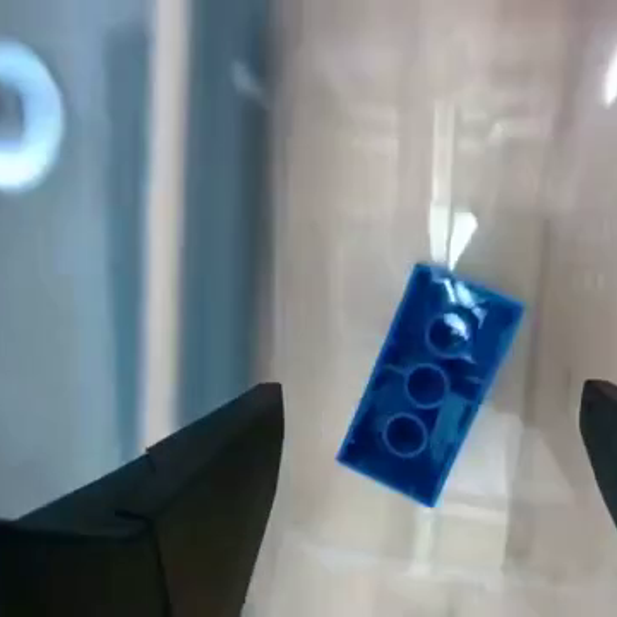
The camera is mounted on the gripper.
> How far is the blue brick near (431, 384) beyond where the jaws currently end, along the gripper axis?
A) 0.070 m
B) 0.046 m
B) 0.046 m
